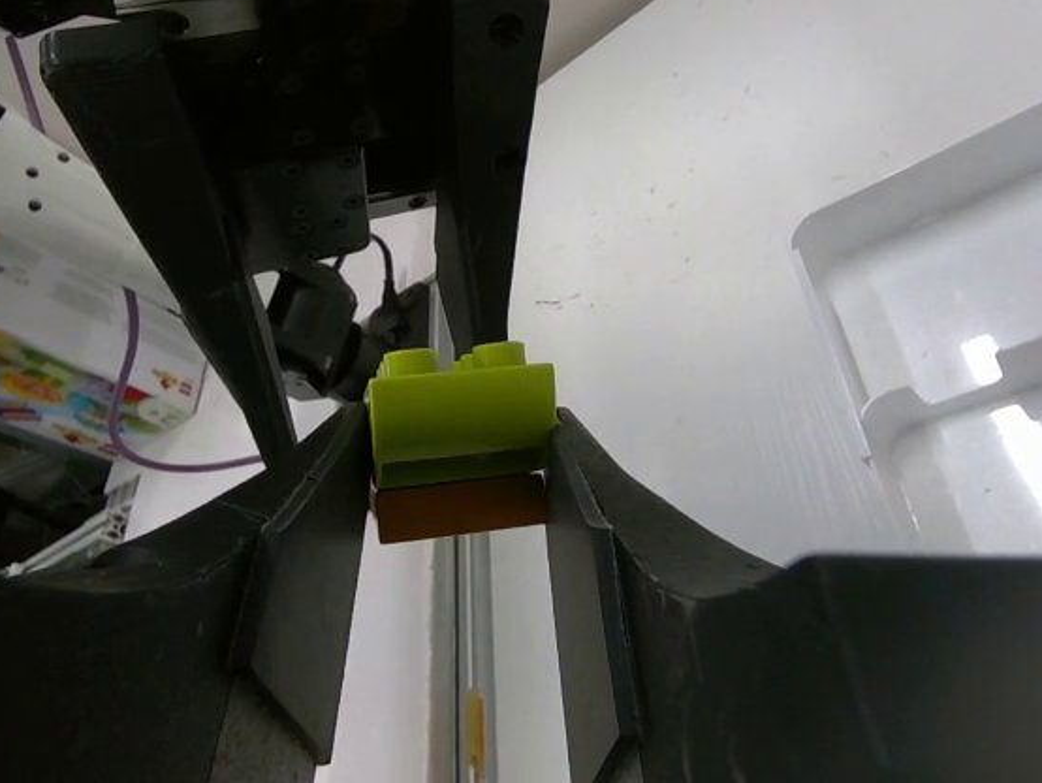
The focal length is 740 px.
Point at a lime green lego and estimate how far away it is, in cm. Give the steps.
Pixel: (476, 420)
Edges: (371, 421), (556, 406)
Size in pixels = √((556 − 371)² + (421 − 406)²) = 186 px
Physical size ≈ 3.2 cm
Depth = focal length × physical size ÷ size in pixels = 740 × 3.2 ÷ 186 = 12.7 cm
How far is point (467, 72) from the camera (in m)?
0.161
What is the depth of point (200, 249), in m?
0.163
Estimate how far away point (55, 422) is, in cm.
87.8
